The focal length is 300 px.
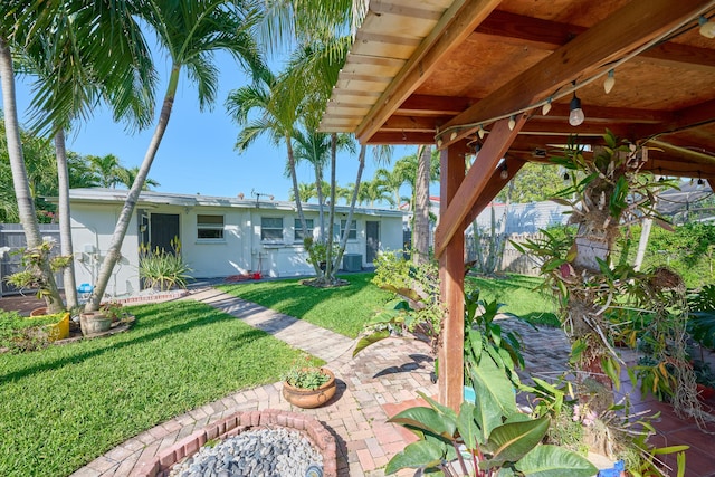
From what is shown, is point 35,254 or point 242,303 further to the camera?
point 242,303

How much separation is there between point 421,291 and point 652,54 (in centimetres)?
236

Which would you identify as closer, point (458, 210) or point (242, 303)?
point (458, 210)

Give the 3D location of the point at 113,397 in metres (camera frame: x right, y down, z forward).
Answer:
(-2.54, 1.65, 3.12)

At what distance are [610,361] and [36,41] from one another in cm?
765

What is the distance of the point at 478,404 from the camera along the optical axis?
6.14 feet

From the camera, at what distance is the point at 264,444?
7.80ft

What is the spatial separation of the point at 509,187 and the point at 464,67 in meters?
14.8

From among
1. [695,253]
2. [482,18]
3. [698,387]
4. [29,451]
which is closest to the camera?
[482,18]

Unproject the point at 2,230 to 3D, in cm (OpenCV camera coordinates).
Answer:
(-924, -20, 781)

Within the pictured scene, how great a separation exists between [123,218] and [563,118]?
6462mm

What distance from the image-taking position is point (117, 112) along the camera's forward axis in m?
5.56

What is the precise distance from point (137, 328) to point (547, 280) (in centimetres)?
621

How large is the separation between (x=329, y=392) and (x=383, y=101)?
2662 millimetres

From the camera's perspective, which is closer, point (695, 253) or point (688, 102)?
point (688, 102)

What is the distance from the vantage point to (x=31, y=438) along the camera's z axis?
2.49 metres

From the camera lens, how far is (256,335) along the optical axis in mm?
4988

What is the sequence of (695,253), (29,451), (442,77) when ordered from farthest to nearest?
(695,253) > (29,451) > (442,77)

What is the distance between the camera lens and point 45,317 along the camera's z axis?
458 centimetres

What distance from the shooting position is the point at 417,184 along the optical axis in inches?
252

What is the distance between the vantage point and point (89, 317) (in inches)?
193

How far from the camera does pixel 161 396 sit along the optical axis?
124 inches

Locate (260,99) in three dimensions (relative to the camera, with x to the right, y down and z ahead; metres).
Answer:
(-2.65, -3.80, 8.23)
